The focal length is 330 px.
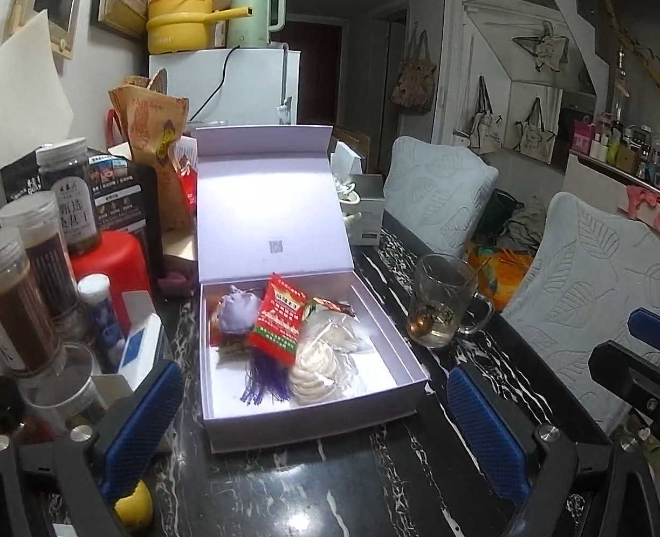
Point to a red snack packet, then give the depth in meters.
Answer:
(279,328), 0.364 meters

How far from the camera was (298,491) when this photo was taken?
0.248 metres

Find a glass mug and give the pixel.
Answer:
[442, 302]

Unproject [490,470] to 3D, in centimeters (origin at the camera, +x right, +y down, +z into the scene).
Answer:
(4.6, 5.6, 7.3)

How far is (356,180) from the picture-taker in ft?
2.023

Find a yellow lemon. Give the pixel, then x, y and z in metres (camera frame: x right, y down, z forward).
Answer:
[134, 505], at (-0.148, 0.184, 0.173)

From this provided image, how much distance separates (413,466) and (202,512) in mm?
202

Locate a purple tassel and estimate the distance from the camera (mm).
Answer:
(266,383), 344 mm

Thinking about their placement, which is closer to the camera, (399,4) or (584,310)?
(584,310)

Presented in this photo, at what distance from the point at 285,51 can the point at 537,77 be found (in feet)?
7.019

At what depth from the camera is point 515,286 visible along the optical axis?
142.7 cm

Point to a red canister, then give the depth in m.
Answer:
(111, 262), 0.278 m

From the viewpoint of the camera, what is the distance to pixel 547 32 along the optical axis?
63.93 inches

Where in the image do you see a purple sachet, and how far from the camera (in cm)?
(238, 315), 36.6 cm

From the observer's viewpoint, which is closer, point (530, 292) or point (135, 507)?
point (135, 507)

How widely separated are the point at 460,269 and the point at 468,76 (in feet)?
6.421

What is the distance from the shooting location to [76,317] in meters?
0.235

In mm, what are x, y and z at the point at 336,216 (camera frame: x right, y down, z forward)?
(11, -81, 509)

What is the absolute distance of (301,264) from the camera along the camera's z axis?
1.523 feet

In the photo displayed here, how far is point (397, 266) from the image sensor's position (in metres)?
0.631

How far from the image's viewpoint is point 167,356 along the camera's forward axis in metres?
0.314

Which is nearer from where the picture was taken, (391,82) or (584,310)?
(584,310)

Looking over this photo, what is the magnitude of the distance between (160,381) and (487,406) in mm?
99
